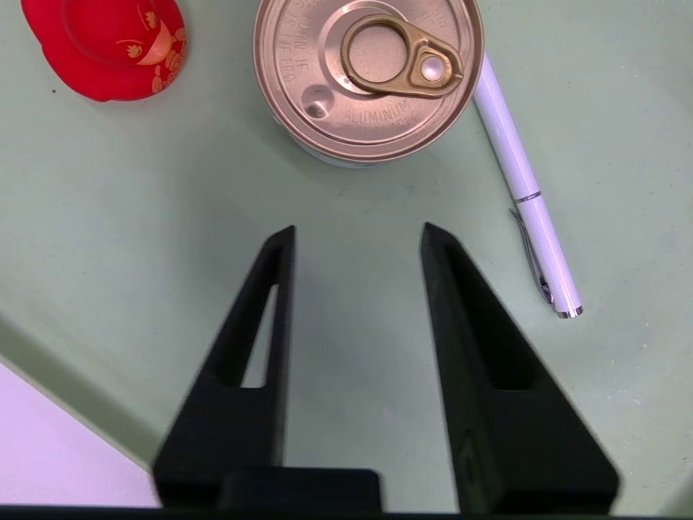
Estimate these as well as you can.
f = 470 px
From the lens, pixel (420, 492) is about 0.186 m away.
The estimated depth of pixel (230, 240) from the camera is 0.173 m.
Between pixel (538, 386) and pixel (136, 160), the one closer to the camera is pixel (538, 386).
